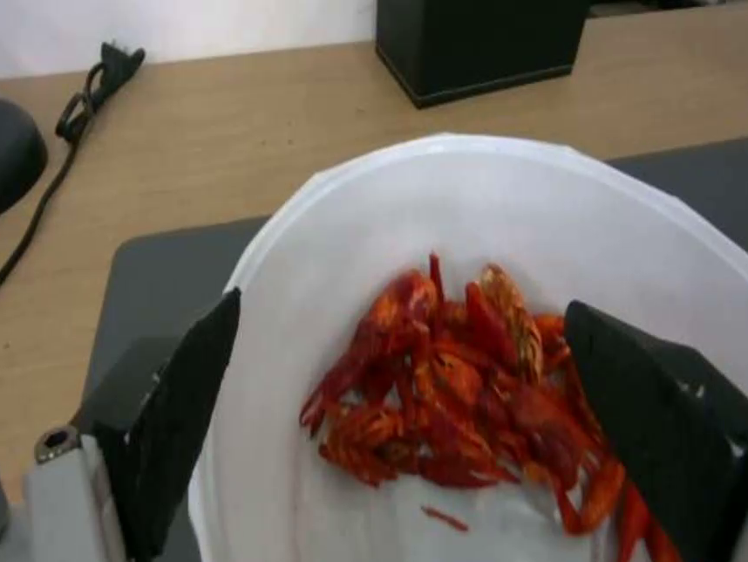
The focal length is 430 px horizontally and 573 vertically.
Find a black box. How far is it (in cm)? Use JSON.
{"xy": [448, 49], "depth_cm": 42.2}
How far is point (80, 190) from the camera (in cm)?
37.5
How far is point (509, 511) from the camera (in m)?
0.21
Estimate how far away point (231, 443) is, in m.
0.15
